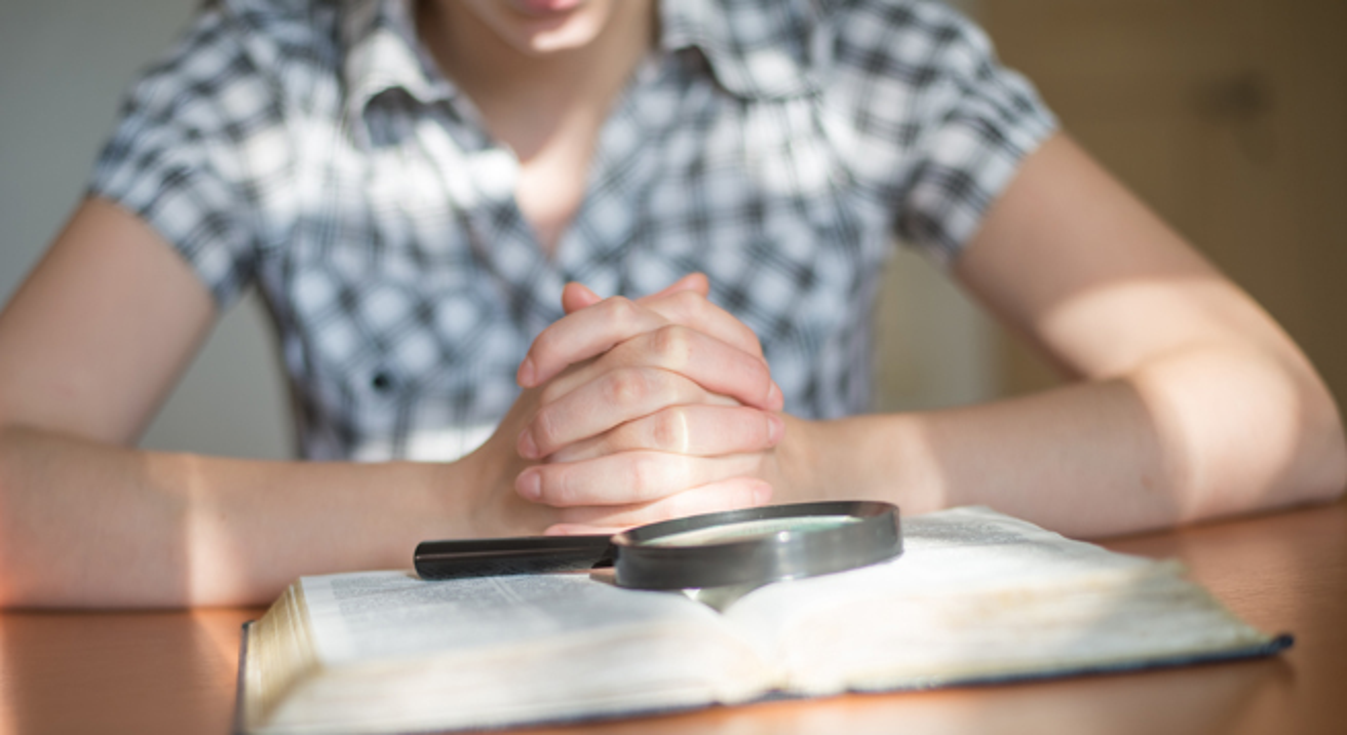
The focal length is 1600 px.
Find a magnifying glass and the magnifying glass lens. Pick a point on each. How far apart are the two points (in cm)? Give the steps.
Magnifying glass: at (695, 547), depth ≈ 46.5 cm
Magnifying glass lens: at (750, 530), depth ≈ 51.6 cm
Gap across the image ≈ 1.9 cm
Depth gap = 51.6 - 46.5 = 5.1 cm
Straight-line distance = √(gap across the image² + depth gap²) = √(1.9² + 5.1²) = 5.4 cm
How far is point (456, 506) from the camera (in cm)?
64.5
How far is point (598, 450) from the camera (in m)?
0.620
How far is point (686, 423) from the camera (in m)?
0.605
